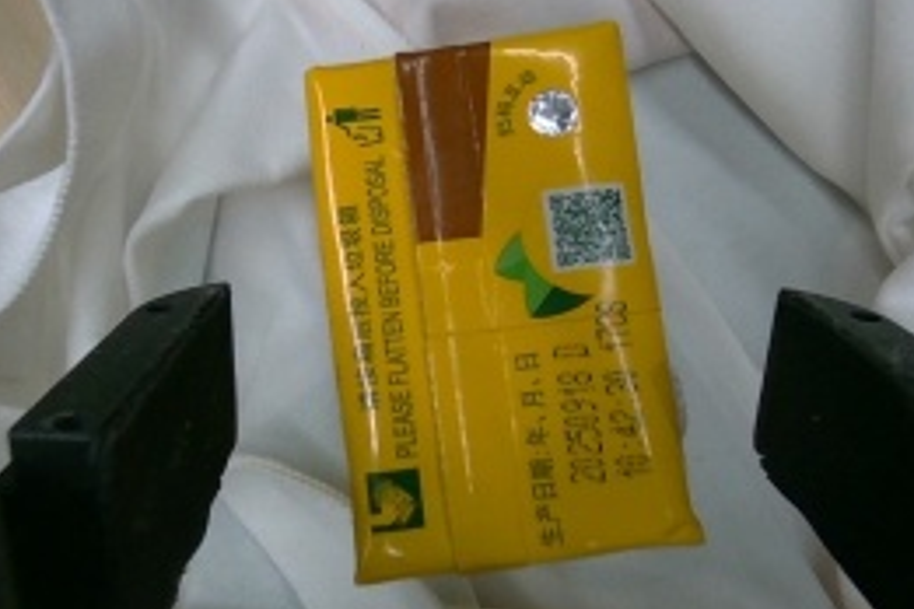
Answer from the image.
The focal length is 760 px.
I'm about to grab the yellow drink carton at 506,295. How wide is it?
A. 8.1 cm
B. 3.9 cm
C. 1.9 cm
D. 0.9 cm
B. 3.9 cm
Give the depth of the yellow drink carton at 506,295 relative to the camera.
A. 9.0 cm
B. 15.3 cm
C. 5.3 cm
A. 9.0 cm
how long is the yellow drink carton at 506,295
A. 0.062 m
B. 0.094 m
A. 0.062 m
